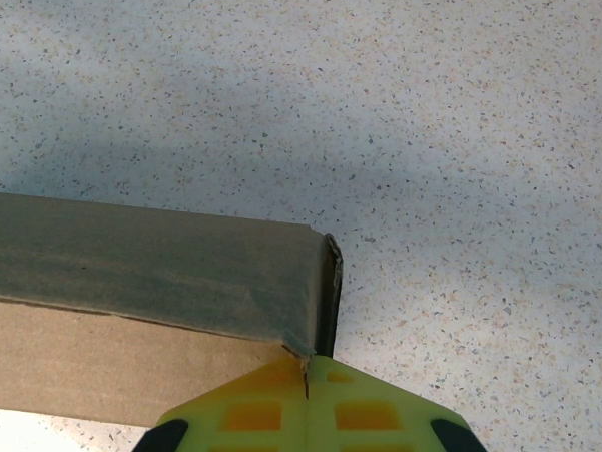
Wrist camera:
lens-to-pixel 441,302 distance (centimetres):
26
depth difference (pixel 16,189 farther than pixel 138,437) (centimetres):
4
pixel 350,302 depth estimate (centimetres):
26
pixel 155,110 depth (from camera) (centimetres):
30
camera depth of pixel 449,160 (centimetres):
28
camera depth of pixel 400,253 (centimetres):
27
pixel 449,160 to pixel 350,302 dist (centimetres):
13
